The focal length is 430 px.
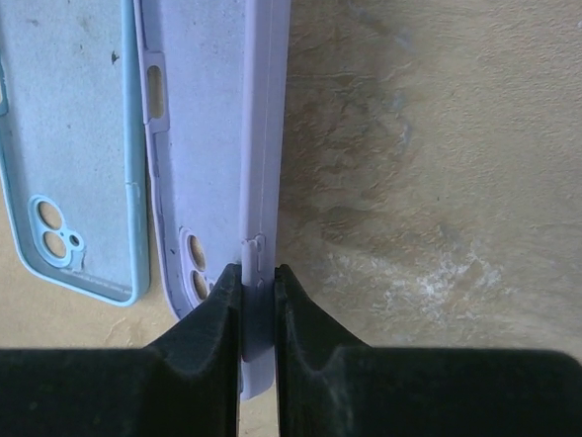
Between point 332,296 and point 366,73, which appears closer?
point 366,73

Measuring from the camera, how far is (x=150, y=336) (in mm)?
222

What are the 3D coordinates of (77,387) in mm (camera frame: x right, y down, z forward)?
(-16, 13, 31)

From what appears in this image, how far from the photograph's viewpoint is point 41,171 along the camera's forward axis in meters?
0.20

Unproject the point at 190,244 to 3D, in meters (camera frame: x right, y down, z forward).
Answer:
(-0.044, 0.011, 0.184)

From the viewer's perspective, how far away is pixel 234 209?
166mm

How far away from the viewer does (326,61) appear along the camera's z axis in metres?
0.14

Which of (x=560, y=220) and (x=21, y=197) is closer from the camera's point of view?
(x=560, y=220)

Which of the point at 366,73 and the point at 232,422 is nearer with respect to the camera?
the point at 232,422

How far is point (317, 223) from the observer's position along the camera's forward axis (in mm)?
164

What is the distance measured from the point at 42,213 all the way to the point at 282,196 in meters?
0.13

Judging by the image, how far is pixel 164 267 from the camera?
0.19 m

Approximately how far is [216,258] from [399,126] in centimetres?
8.9

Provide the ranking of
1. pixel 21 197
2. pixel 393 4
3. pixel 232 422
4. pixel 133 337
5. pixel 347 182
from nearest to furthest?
pixel 232 422, pixel 393 4, pixel 347 182, pixel 21 197, pixel 133 337

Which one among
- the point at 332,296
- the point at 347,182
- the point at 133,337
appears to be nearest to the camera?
the point at 347,182

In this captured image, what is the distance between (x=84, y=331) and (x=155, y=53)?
0.555ft

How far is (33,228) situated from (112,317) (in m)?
0.06

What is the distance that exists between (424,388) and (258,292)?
0.09m

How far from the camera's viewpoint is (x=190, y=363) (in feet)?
0.22

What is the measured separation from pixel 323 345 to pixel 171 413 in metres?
0.04

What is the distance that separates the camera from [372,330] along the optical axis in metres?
0.17

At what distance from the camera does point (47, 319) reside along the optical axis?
24.8 cm

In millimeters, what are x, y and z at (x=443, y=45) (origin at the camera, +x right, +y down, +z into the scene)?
(44, -50, 128)
